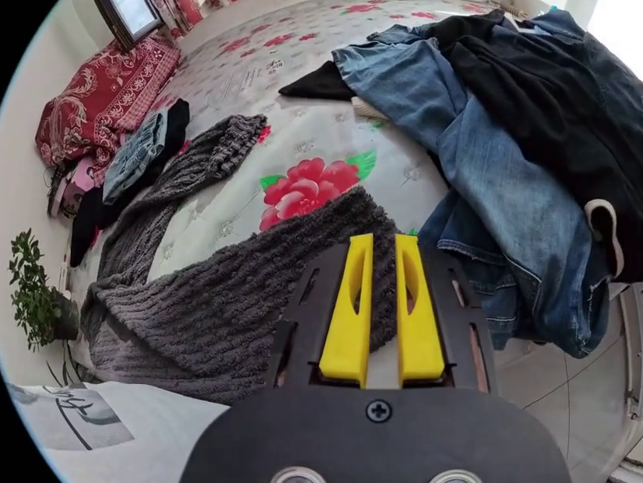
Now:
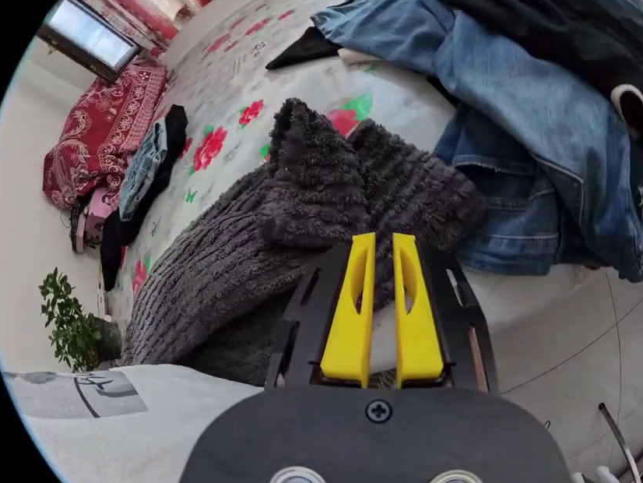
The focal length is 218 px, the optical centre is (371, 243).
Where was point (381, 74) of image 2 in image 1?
[386, 133]
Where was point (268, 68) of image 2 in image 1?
[282, 93]
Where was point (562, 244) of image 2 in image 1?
[516, 324]
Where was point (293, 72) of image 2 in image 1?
[305, 106]
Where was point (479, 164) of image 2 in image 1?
[459, 251]
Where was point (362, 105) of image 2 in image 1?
[365, 163]
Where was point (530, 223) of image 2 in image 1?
[493, 308]
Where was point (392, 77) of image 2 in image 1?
[397, 140]
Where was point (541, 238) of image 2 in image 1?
[501, 321]
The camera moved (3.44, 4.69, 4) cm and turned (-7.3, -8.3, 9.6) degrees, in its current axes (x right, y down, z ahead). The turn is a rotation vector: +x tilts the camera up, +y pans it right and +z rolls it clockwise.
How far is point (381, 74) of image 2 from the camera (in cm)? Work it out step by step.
Same point in image 1: (386, 133)
Lens distortion: too large to triangulate
Estimated depth ≈ 39.2 cm
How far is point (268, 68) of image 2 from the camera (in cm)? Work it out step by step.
Same point in image 1: (282, 93)
Lens distortion: too large to triangulate
Estimated depth ≈ 51.0 cm
